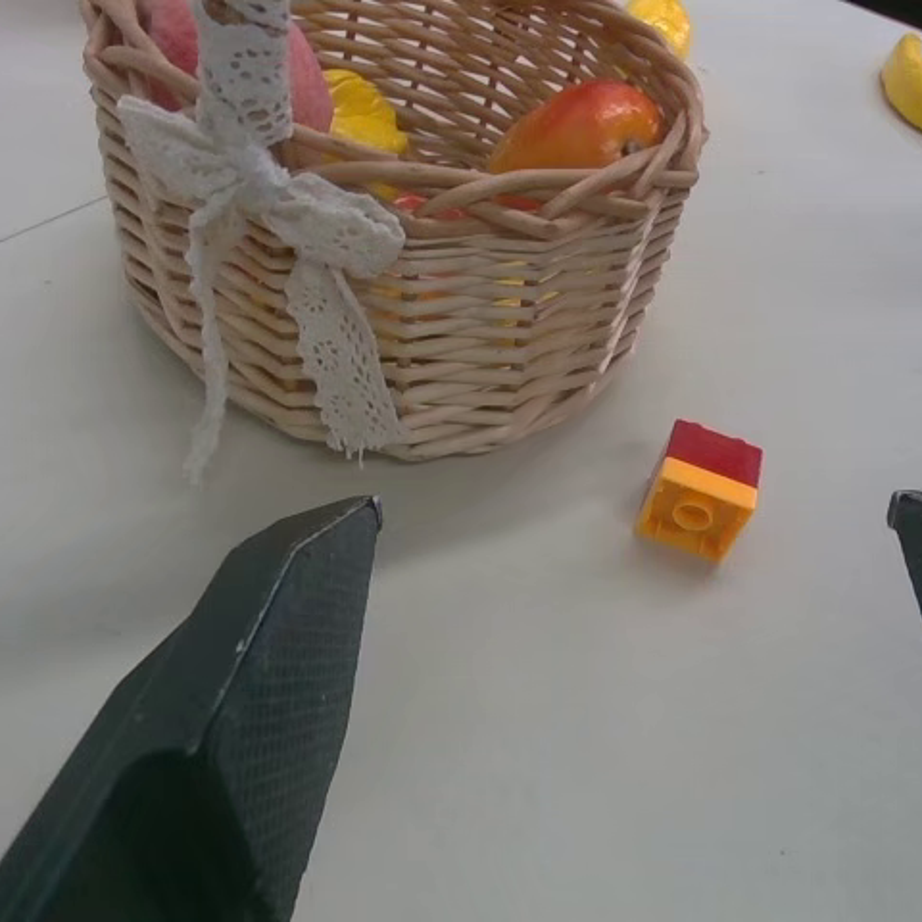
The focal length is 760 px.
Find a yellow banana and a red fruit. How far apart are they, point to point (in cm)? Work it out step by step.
Yellow banana: pixel (921, 91), depth ~ 54.3 cm
Red fruit: pixel (596, 123), depth ~ 25.4 cm
Offset across the image ~ 29.7 cm
Depth offset = 54.3 - 25.4 = 28.9 cm
Total distance = sqrt(offset across the image**2 + depth offset**2) = sqrt(29.7**2 + 28.9**2) = 41.4 cm
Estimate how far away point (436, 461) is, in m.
0.251
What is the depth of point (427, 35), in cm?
32.5
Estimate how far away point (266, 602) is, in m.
0.067
